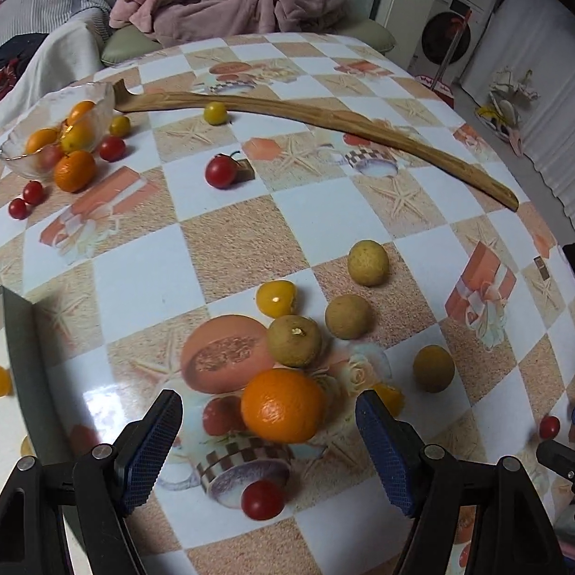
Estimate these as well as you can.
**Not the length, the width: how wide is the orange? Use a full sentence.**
The real-world width of the orange is close to 38mm.

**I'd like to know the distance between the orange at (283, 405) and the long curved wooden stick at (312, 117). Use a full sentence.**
Going straight from the orange to the long curved wooden stick covers 241mm.

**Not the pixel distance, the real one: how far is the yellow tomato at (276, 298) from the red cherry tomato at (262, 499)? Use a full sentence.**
Going straight from the yellow tomato at (276, 298) to the red cherry tomato at (262, 499) covers 100mm.

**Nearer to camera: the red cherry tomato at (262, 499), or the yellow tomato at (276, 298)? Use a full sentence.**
In this photo, of the red cherry tomato at (262, 499) and the yellow tomato at (276, 298), the one closer to the camera is the red cherry tomato.

